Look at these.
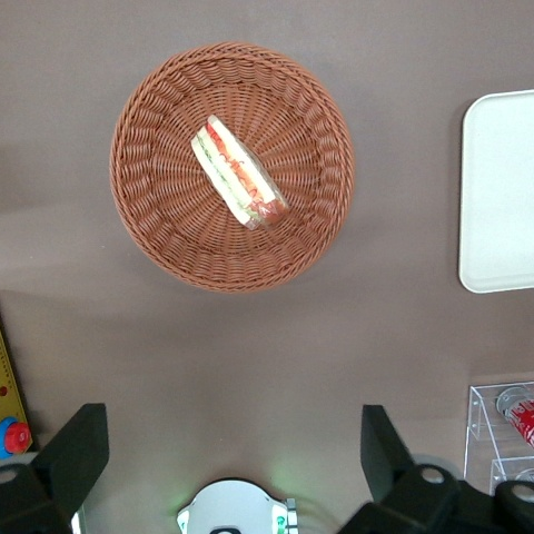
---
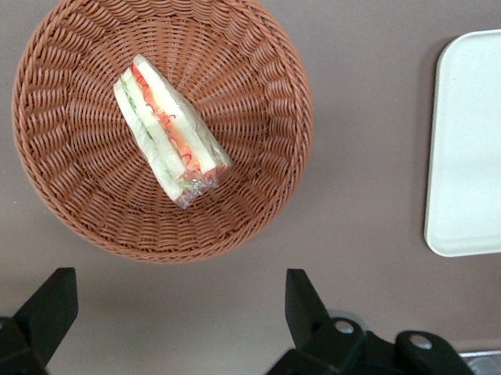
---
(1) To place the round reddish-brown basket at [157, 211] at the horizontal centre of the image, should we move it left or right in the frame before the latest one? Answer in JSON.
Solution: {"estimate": "right"}
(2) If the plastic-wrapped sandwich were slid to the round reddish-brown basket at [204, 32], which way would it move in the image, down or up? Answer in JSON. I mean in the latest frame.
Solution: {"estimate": "up"}
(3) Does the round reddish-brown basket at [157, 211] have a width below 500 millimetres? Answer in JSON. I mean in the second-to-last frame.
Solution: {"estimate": true}
